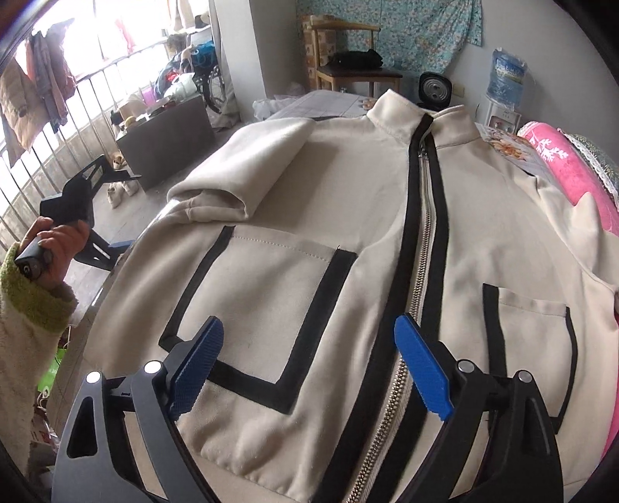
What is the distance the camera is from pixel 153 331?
0.489ft

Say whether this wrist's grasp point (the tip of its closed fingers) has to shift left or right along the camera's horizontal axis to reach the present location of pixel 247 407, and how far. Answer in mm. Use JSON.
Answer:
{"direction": "left", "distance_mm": 35}

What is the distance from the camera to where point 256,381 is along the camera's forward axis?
0.409ft

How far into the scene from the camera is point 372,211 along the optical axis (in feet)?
0.662

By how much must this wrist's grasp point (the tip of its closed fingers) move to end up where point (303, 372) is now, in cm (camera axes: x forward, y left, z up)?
(0.0, 0.3, -3.2)

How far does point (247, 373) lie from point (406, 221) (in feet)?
0.549

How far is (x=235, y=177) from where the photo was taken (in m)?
0.210

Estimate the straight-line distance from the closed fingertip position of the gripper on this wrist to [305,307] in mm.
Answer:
24

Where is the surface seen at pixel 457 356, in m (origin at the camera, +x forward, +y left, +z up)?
(0.121, -0.097, -0.065)

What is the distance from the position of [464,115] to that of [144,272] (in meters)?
0.442

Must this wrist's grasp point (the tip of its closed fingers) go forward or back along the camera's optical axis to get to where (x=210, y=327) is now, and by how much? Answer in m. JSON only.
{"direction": "back", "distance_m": 0.031}

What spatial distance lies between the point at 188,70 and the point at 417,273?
196.0 centimetres

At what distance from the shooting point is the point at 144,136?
938mm

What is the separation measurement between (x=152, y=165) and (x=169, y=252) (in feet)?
4.199

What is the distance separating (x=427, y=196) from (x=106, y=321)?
0.316m

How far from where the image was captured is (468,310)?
0.452ft

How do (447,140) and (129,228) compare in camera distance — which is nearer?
(447,140)

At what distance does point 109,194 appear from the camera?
1.104 m

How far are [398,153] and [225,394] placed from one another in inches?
11.88

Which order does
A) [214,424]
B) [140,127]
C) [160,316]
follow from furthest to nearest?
[140,127] → [160,316] → [214,424]

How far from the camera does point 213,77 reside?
4.561ft

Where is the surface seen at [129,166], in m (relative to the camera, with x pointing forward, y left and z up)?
(0.988, 0.987, 0.503)

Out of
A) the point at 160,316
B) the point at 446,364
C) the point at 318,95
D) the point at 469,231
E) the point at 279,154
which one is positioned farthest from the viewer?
the point at 318,95

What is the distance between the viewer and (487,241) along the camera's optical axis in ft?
0.551

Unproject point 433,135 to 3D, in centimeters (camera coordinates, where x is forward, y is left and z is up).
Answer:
(26.7, -17.7, 16.8)

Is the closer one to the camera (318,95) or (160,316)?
(160,316)
